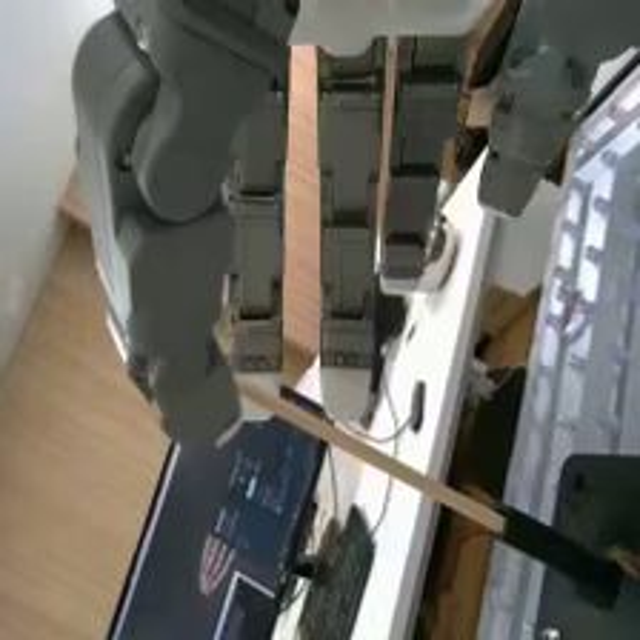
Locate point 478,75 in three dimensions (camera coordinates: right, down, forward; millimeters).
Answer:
(900, -1067, 2266)

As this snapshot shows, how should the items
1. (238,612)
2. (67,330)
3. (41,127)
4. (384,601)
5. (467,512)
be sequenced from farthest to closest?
(67,330) > (41,127) > (238,612) > (384,601) > (467,512)

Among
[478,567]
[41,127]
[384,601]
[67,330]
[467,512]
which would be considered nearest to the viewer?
[467,512]

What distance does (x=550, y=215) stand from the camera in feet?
2.058

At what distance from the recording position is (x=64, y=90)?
7.429 feet

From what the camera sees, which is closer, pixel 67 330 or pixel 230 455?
pixel 230 455

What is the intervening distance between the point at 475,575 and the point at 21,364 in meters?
2.718

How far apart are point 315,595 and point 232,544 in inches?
7.49

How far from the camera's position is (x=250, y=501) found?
2.713 ft

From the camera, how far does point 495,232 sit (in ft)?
2.004

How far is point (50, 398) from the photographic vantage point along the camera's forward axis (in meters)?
2.424

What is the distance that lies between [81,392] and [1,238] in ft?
2.605

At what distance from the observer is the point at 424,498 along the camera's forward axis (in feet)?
1.645

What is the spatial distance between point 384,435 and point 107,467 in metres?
2.239

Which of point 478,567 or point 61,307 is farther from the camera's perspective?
point 61,307

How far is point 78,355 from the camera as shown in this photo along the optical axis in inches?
98.24

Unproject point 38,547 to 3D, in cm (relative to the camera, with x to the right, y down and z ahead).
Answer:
(-166.1, 100.3, 225.9)

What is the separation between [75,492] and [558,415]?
9.101 ft

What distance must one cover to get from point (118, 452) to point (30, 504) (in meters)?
0.523

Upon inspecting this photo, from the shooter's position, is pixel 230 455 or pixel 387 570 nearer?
pixel 387 570

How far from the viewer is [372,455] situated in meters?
0.142

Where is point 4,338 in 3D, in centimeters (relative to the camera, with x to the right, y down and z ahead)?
(-191.8, 9.1, 232.7)

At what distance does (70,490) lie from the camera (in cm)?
233.3
